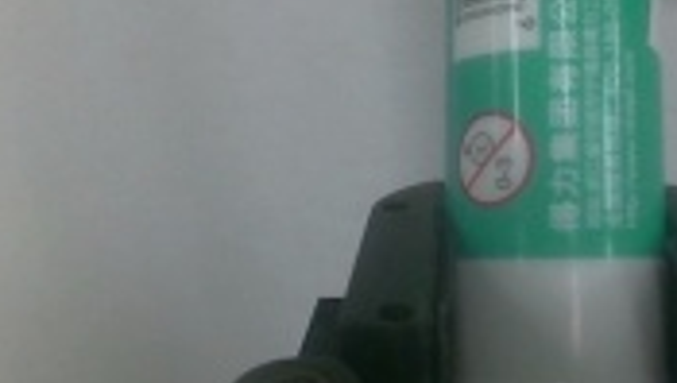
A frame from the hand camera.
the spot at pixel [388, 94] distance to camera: 6.3 in
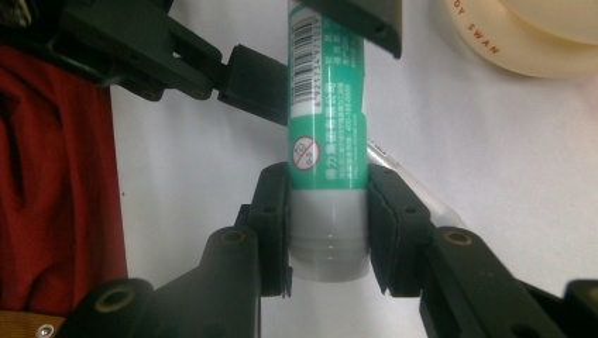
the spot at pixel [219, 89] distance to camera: 4.6 in
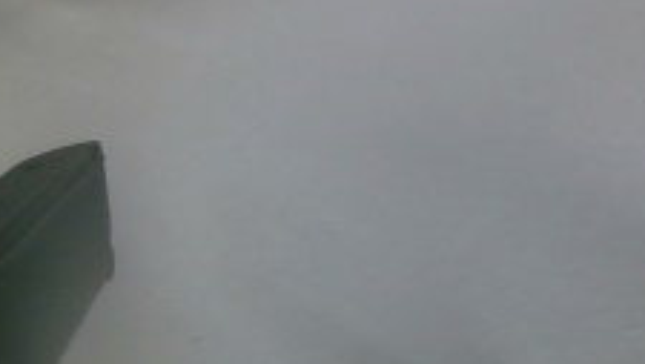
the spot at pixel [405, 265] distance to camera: 6.1 in
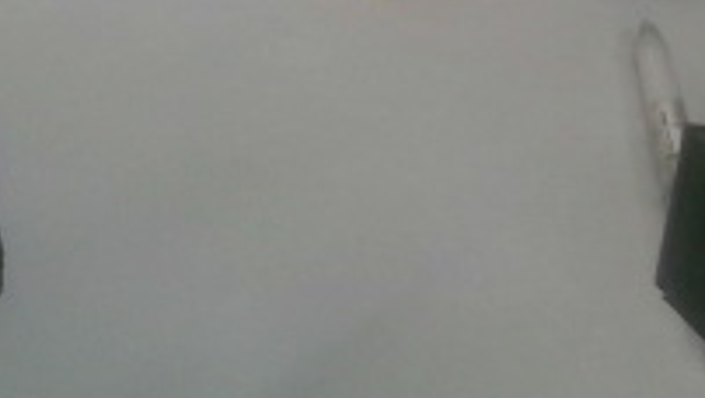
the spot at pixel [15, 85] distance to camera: 8.5 in
